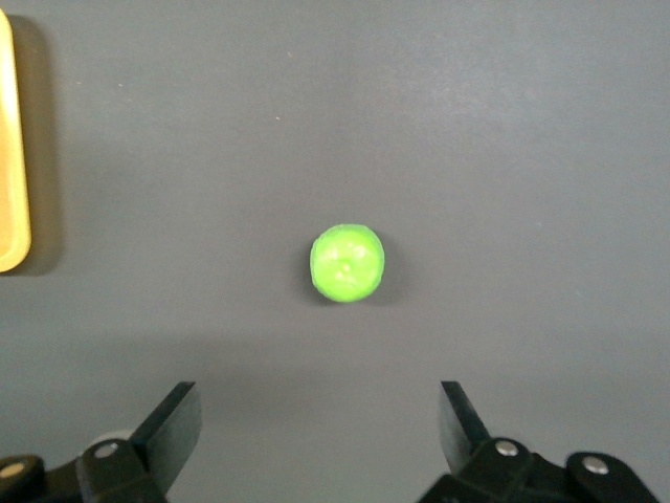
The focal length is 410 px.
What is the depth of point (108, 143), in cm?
41.9
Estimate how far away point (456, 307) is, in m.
0.435
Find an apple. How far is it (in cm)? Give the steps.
Location: (345, 263)
Edges: (347, 224), (347, 302)
Size in the image = 302 - 224 = 78 px
Real size ≈ 7.2 cm
Depth = focal length * real size / size in the image = 410 * 7.2 / 78 = 37.8 cm
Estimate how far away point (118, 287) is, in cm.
43.7
